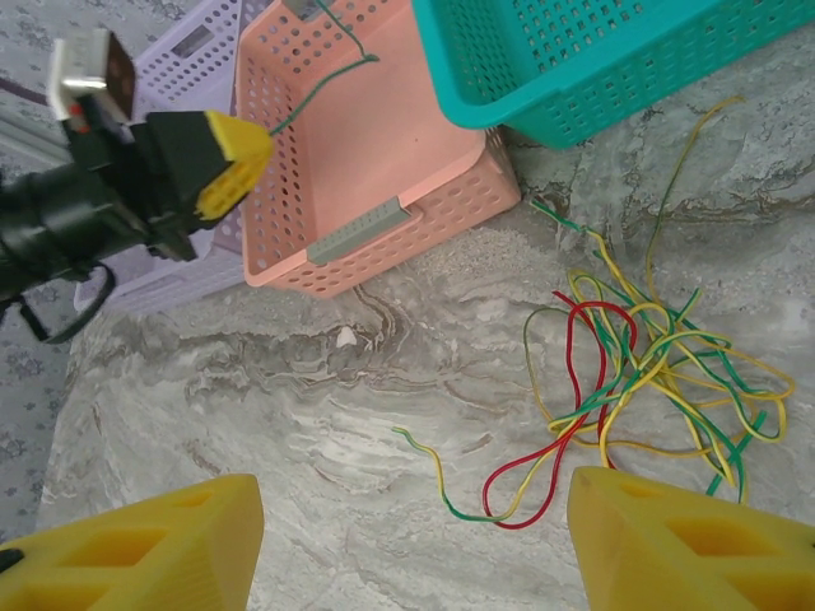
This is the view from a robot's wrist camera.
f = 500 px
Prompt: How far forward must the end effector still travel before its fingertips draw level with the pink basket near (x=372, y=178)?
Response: About 38.3 centimeters.

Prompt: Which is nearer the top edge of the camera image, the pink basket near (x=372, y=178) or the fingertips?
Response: The pink basket near (x=372, y=178).

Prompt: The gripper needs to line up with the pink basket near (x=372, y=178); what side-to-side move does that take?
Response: 3.3 centimeters left.

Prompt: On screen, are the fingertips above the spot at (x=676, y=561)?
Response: Yes.

